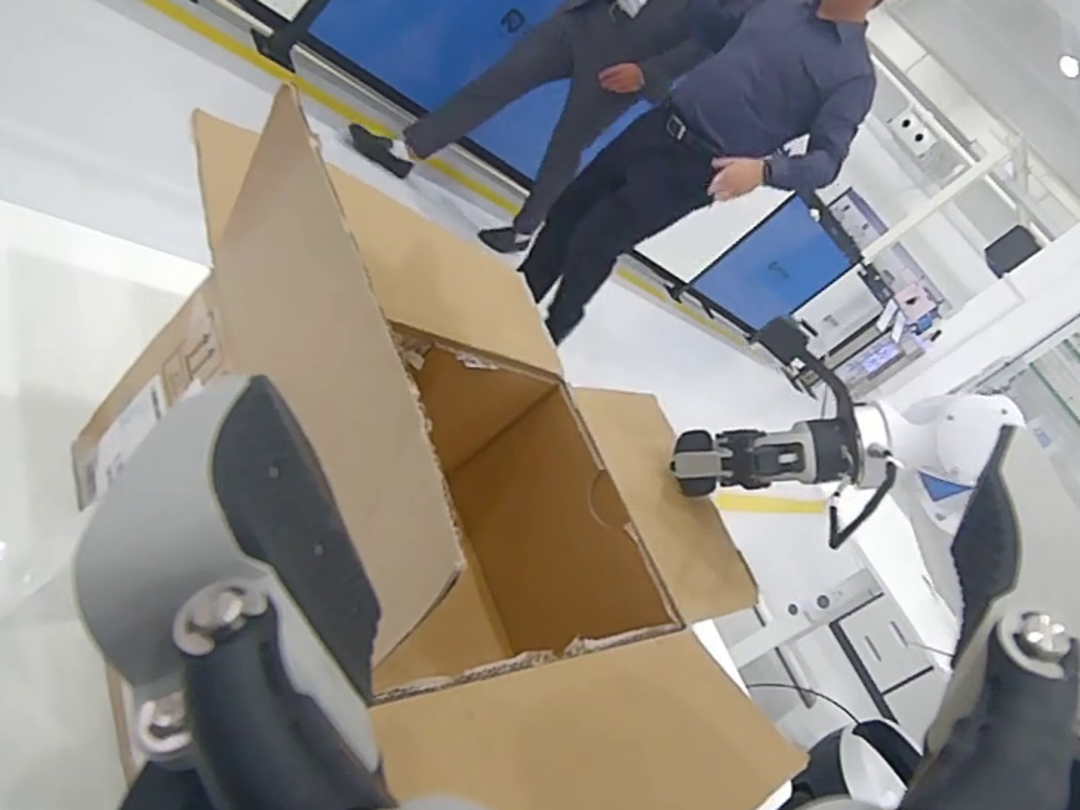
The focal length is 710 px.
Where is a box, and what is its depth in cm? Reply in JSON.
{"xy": [522, 524], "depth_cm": 62.7}
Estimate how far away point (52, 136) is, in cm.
138.7
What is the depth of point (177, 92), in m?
1.81
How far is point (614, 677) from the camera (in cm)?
40.7
